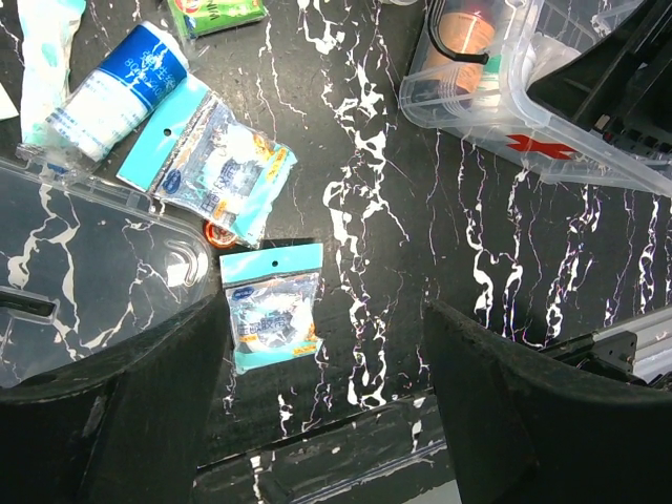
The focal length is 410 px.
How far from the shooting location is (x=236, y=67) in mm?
275

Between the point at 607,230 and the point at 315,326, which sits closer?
the point at 315,326

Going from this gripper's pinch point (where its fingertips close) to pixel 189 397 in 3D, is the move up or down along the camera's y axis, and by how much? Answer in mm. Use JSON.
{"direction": "down", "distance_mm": 20}

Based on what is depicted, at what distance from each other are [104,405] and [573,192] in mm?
472

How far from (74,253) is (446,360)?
246 mm

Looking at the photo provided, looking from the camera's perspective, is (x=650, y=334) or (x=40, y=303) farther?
(x=650, y=334)

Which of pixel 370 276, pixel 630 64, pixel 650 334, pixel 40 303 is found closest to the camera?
pixel 40 303

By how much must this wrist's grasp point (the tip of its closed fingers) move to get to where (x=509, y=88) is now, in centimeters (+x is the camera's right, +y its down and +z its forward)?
(9.8, -10.8, 6.8)

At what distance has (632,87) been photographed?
26.5 cm

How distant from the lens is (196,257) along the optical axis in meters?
0.293

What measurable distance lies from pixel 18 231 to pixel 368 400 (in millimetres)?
303

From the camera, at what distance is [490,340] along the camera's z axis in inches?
3.96

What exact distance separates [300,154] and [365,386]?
0.216 meters

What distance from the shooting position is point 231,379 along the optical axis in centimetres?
32.5

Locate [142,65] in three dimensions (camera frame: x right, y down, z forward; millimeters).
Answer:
(-103, -104, 225)

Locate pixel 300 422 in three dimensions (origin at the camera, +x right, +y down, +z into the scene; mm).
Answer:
(-24, 147, 359)

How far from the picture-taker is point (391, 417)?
0.401 m

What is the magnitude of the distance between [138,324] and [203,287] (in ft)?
0.168

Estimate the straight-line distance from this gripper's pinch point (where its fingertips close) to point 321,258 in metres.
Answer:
0.172

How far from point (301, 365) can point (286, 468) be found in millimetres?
102

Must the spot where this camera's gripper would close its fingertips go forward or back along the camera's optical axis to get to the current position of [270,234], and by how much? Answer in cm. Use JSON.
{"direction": "forward", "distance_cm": 16.1}

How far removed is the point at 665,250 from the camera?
514 mm

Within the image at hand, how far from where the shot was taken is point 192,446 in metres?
0.115

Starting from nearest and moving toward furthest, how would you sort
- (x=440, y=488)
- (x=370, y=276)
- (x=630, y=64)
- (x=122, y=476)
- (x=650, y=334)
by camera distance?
(x=122, y=476) → (x=630, y=64) → (x=370, y=276) → (x=440, y=488) → (x=650, y=334)

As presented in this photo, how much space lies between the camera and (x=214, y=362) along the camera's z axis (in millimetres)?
136

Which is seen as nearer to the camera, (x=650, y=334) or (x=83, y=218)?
(x=83, y=218)

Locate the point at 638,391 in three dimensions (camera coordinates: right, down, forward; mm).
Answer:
(53, 23, 70)
